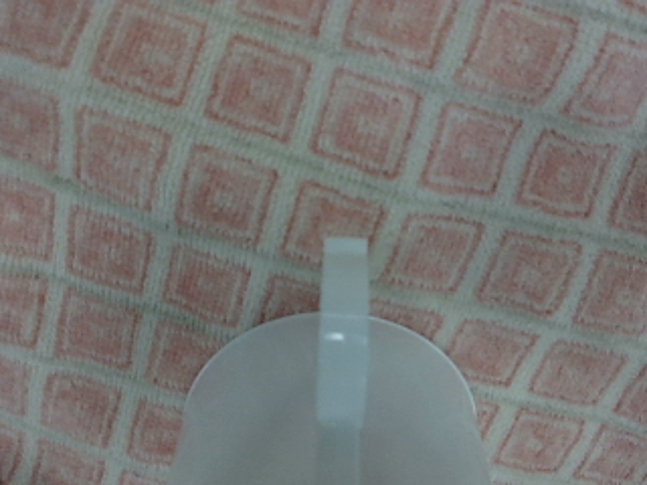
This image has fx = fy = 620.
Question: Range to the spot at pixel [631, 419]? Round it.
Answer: The range from the camera to the spot at pixel [631, 419] is 0.15 m.

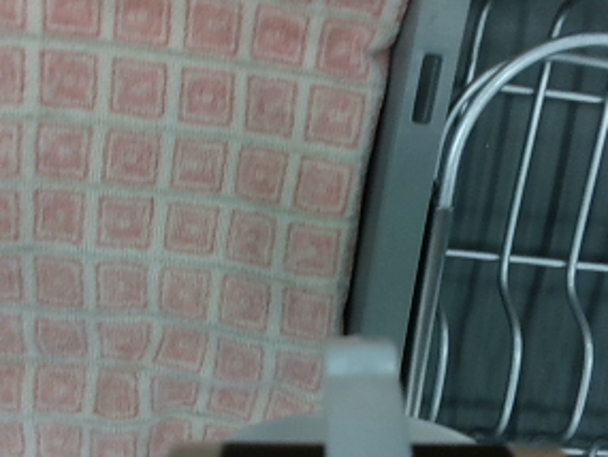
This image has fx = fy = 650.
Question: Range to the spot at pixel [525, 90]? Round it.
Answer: The range from the camera to the spot at pixel [525, 90] is 0.28 m.

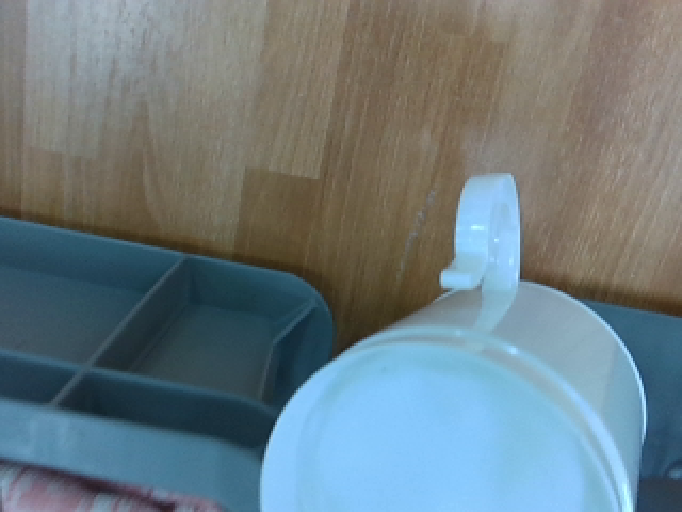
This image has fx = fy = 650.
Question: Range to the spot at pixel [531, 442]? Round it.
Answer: The range from the camera to the spot at pixel [531, 442] is 0.11 m.

